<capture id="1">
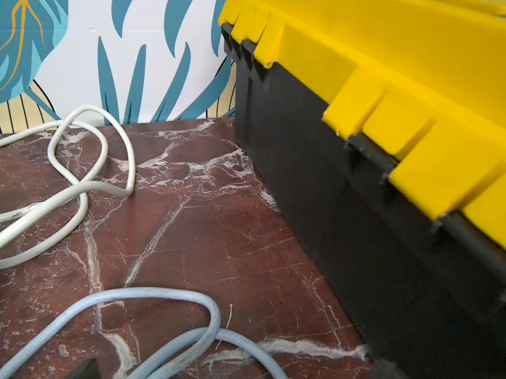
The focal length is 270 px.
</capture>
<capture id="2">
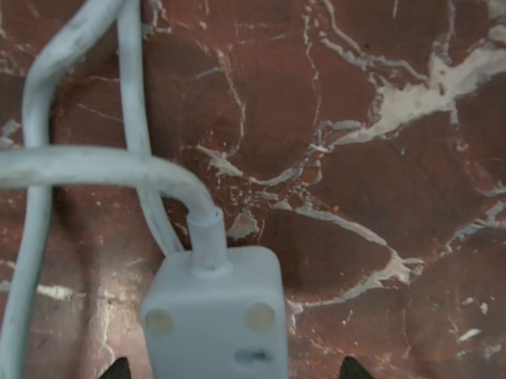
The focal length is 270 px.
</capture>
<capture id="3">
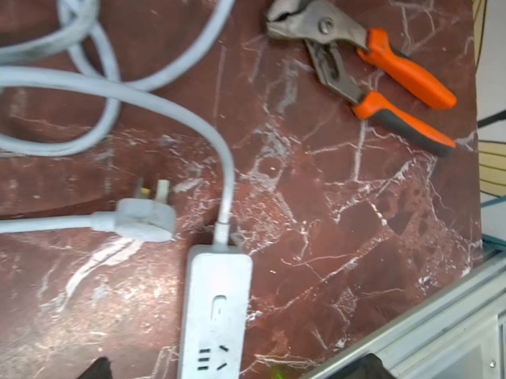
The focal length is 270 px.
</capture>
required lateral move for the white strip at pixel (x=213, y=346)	left
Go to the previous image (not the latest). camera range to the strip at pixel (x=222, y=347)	8.1 cm
